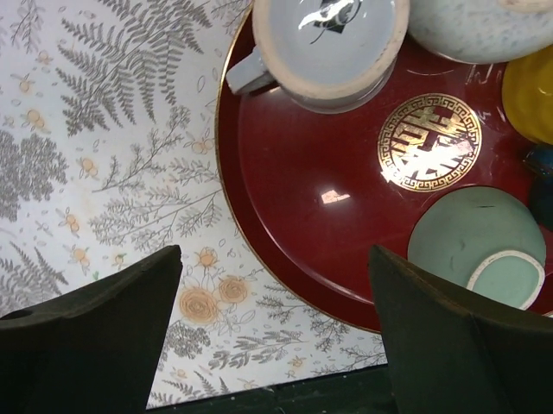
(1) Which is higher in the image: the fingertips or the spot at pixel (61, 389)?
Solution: In the image, the fingertips appear higher than the spot at pixel (61, 389).
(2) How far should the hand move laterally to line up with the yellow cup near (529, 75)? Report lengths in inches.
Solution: Just about 5.7 inches to the right.
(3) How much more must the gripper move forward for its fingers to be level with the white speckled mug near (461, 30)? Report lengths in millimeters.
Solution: Around 78 millimeters forward.
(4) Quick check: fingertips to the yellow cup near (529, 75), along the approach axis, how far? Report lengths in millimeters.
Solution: Looks like 102 millimeters.
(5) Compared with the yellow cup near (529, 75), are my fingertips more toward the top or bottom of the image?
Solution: The fingertips are nearer the bottom of the image than the yellow cup near (529, 75).
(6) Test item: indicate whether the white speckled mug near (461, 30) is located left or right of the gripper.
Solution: Hmm, right.
